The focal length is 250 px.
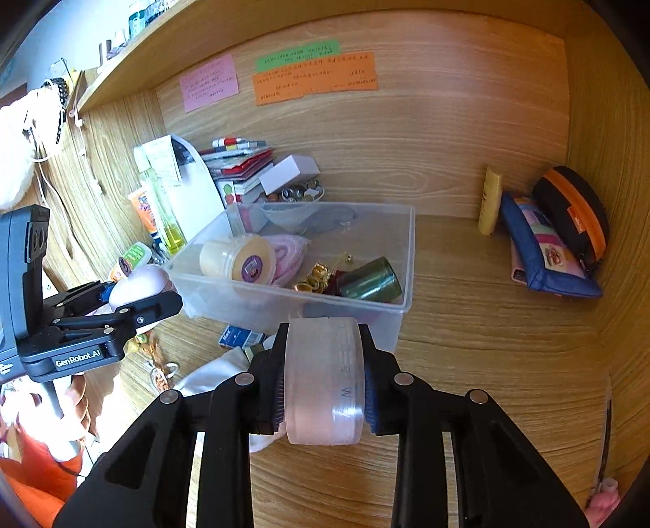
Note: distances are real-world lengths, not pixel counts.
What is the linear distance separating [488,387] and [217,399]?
0.693 feet

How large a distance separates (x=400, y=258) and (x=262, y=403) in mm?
278

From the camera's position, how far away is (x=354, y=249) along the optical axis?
1.099ft

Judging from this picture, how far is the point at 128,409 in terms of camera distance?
7.23 inches

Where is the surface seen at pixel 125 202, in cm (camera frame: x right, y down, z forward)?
(-40.1, -13.9, 38.3)

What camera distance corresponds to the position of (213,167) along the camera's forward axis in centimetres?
33.0

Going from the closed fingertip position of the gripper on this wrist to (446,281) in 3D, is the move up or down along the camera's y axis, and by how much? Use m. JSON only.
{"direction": "up", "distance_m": 0.023}

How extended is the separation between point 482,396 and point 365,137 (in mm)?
381

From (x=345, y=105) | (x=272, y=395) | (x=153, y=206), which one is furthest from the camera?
(x=153, y=206)

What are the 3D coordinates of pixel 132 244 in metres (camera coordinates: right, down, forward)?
(-0.398, -0.054, 0.417)

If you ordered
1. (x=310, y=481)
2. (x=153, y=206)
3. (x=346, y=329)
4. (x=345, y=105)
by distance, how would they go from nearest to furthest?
1. (x=346, y=329)
2. (x=310, y=481)
3. (x=345, y=105)
4. (x=153, y=206)

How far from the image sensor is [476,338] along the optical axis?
0.206 metres

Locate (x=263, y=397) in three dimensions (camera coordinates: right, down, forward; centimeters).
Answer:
(-1.9, 4.1, 7.3)

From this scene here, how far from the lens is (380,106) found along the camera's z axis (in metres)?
0.310

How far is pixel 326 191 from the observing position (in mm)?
432

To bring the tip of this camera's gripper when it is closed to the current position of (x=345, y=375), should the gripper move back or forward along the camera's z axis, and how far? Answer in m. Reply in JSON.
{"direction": "back", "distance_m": 0.046}

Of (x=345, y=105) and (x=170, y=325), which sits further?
(x=345, y=105)

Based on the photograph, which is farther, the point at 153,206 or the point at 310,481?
the point at 153,206

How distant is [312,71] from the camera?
29.8 cm

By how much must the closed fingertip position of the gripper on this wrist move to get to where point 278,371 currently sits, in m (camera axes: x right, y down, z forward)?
(-0.017, 0.000, -0.044)

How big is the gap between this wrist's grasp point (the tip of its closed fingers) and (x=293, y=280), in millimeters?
185

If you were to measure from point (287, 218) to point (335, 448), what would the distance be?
0.281 meters

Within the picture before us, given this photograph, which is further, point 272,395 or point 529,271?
point 529,271

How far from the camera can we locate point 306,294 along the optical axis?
186 millimetres

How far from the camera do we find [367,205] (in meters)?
0.288

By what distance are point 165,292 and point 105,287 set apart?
0.258 ft

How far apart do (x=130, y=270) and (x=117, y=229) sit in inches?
13.61
